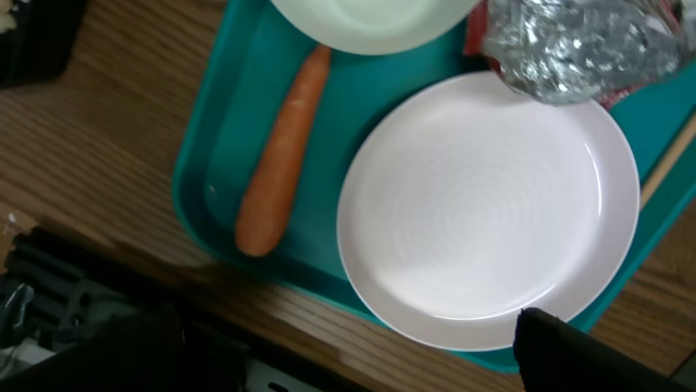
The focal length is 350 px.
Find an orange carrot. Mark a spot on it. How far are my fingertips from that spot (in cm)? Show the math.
Where the fingertips would meet: at (345, 321), depth ≈ 9.5 cm
Orange carrot: at (269, 195), depth ≈ 21.1 cm
Ahead = object depth − fingertip depth = 21.1 − 9.5 = 11.6 cm
Right of the fingertips ≈ -4.7 cm
Down from the fingertips ≈ -3.5 cm
Straight-line distance = √(ahead² + right² + down²) = √(11.6² + (-4.7)² + (-3.5)²) = 13.0 cm
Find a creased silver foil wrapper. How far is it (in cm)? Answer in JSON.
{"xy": [579, 49], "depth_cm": 16.8}
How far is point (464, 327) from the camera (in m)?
0.257
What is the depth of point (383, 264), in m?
0.246
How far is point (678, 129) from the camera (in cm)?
22.1
